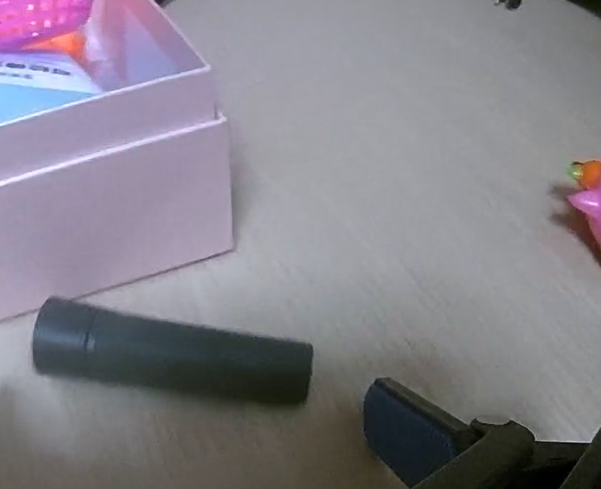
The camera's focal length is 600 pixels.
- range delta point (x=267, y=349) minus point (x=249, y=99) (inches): -4.8
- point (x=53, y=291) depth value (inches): 6.8
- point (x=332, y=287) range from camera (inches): 7.7
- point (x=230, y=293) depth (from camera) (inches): 7.5
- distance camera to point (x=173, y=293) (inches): 7.4
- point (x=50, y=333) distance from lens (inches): 5.8
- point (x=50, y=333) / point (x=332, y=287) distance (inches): 3.5
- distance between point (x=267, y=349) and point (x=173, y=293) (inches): 1.8
